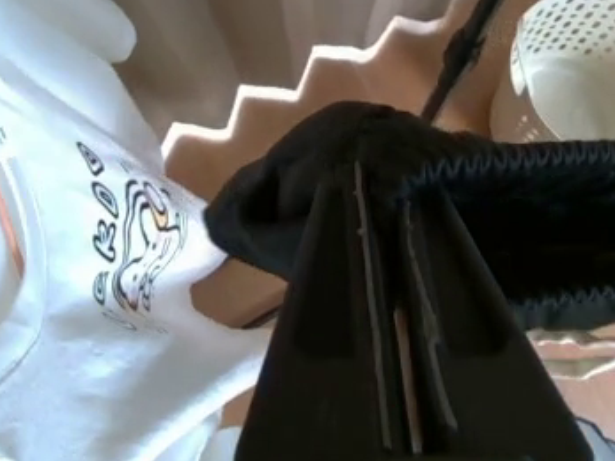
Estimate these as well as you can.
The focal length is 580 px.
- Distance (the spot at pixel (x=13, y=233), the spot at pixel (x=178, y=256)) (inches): 13.2
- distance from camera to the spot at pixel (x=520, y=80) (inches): 41.8
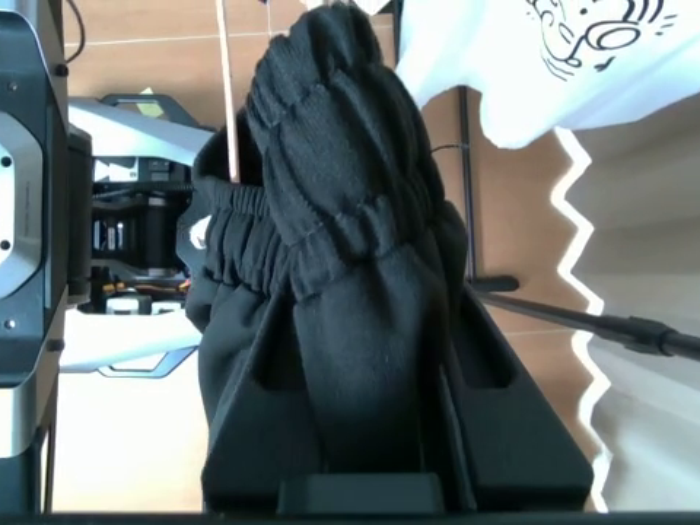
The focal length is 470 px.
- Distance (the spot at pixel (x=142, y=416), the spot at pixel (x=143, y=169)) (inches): 26.1
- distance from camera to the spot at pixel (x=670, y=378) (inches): 36.9
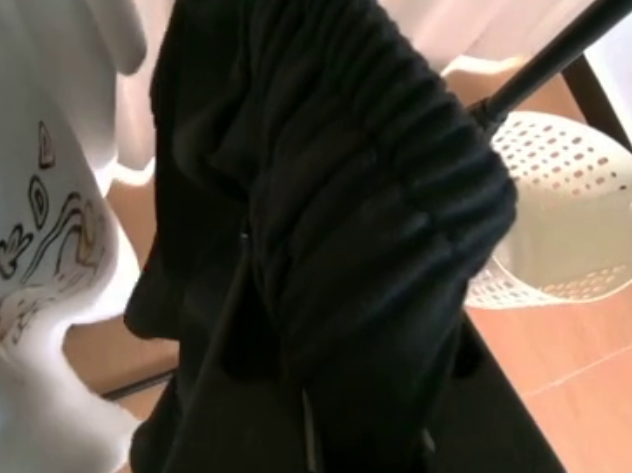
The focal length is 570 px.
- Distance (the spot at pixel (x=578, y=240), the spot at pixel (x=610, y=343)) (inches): 11.7
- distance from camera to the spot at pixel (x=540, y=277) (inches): 53.0
